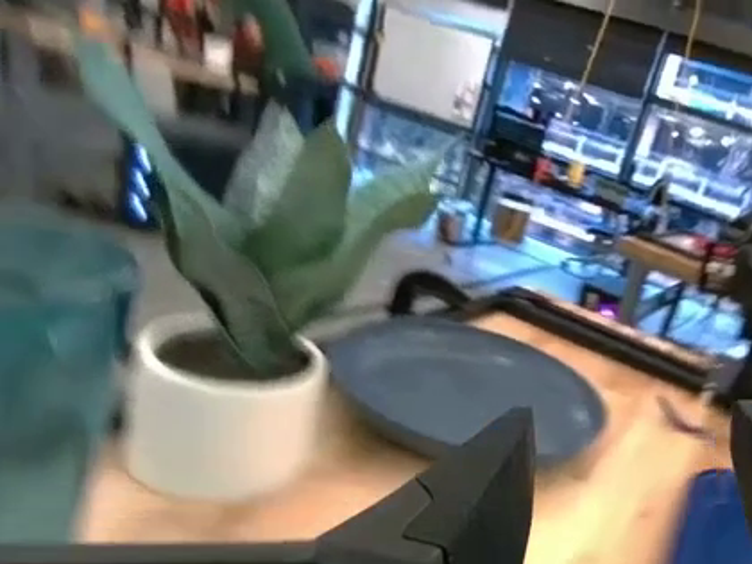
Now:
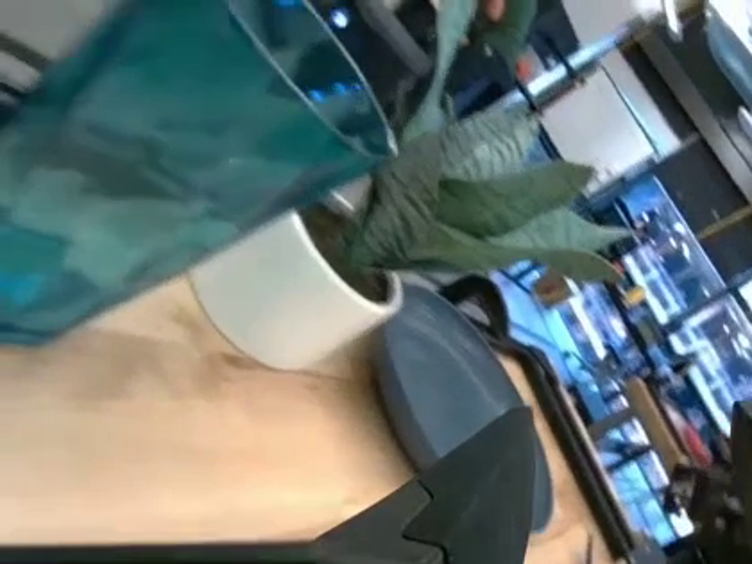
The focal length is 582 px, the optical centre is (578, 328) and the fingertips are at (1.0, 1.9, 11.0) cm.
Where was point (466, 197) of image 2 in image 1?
[274, 236]
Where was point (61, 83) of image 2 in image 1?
out of view
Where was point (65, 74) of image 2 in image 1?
out of view
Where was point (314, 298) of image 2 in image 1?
[242, 417]
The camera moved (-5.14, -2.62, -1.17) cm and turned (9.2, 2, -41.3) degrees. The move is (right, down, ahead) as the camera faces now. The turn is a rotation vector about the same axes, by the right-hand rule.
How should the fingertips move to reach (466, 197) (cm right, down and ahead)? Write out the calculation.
Same point in image 1: (274, 236)
Lens distortion: small
Without the rotation = (274, 236) rotated by (-9.2, -2, 41.3) degrees = (364, 142)
Shift in x = 364 − 466 = -102 px
Pixels from centre = 364 − 578 = -214 px
Depth = (focal length × move right − pixels from centre × move ahead) / shift = (582 × (-5.14) − (-214) × (-1.17)) / (-102) = (-2991.48 − 250.38) / (-102) = -3241.86 / (-102) = 31.8 cm
Right of the camera = (x − centre x) × depth / focal length = (466 − 578) × 31.8 / 582 = -6.1 cm
Down from the camera = (y − centre y) × depth / focal length = (197 − 328) × 31.8 / 582 = -7.2 cm
Offset = (right, down, depth) − fingertips = (-6.1, -7.2, 31.8) − (1.0, 1.9, 11.0) = (-7.1, -9.1, 20.8) cm
Between the fingers? no
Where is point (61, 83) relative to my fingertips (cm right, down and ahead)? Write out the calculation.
Same point in image 1: out of view, so can't triangulate
Depth ≈ 16.0 cm
Right of the camera ≈ -14.4 cm
Down from the camera ≈ -6.8 cm
Offset = (right, down, depth) − fingertips = (-14.4, -6.8, 16.0) − (1.0, 1.9, 11.0) = (-15.4, -8.7, 5.0) cm
Between the fingers? no
